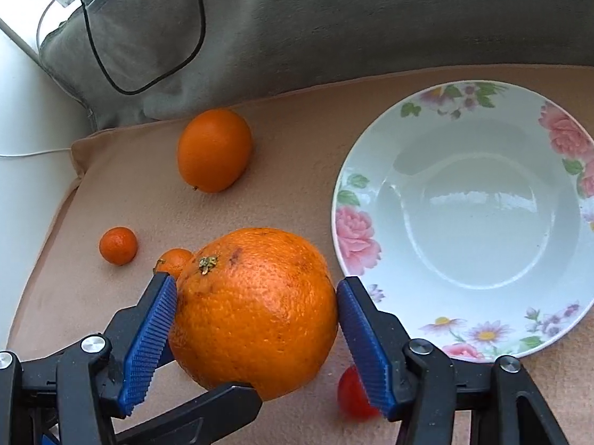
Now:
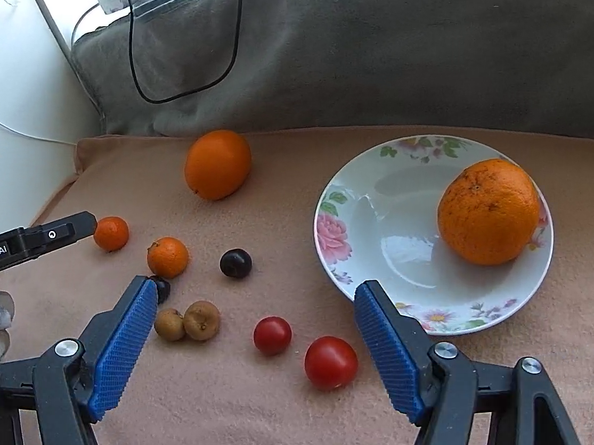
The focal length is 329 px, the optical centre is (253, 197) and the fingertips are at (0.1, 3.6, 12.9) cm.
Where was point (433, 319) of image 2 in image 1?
[482, 339]
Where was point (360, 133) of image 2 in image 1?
[374, 86]
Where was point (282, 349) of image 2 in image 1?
[313, 375]
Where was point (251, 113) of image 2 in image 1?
[241, 83]
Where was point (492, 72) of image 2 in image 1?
out of view
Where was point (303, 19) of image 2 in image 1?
out of view
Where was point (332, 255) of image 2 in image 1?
[357, 262]
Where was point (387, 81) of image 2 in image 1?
[395, 20]
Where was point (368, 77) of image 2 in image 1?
[372, 20]
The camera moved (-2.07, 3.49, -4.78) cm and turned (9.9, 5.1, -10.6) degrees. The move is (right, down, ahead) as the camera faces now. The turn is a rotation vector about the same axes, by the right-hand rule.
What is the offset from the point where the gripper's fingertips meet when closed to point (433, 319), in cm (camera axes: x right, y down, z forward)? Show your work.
Match in image 1: (482, 339)
Lens distortion: too large to triangulate
Estimated depth ≈ 15.7 cm
Right of the camera ≈ 10.3 cm
Down from the camera ≈ 6.9 cm
From the fingertips = (right, down, depth) - fingertips = (10.3, 6.9, 15.7) - (0.1, 3.6, 12.9) = (10.2, 3.3, 2.8) cm
Is that point where the fingertips would close? no
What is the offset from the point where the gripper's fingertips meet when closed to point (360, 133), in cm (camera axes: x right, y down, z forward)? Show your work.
Match in image 1: (374, 86)
Lens distortion: too large to triangulate
Estimated depth ≈ 32.1 cm
Right of the camera ≈ 11.1 cm
Down from the camera ≈ -6.6 cm
From the fingertips = (right, down, depth) - fingertips = (11.1, -6.6, 32.1) - (0.1, 3.6, 12.9) = (11.0, -10.2, 19.2) cm
Is that point where the fingertips would close? no
